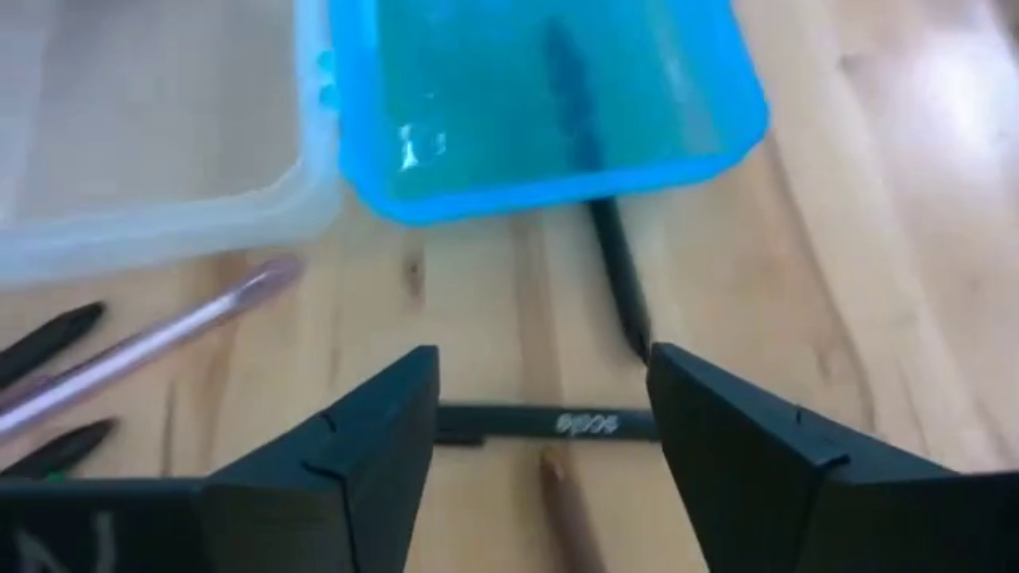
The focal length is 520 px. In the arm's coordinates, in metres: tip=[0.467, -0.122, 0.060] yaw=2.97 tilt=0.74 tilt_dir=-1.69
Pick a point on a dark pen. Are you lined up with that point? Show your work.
Dark pen: at (548, 422)
Spot straight below the gripper: (548, 414)
Gap right in the image ~ 0.000 m
Gap up in the image ~ -0.002 m
Image right, in the arm's axes = (cos(yaw), sin(yaw)) = (cos(2.97), sin(2.97)) = (-0.985, 0.171)
Image up, in the arm's axes = (-sin(yaw), cos(yaw)) = (-0.171, -0.985)
Move = gap right * image right + gap up * image up = 0.000 * (-0.985, 0.171) + (-0.002) * (-0.171, -0.985) = (0.000, 0.002) m
New position = tip + move = (0.467, -0.122) + (0.000, 0.002) = (0.467, -0.120) m
Length of the move = sqrt(0.000**2 + 0.002**2) = 0.002 m
Lined up (within 0.02 m)? 0.002 < 0.02, so yes
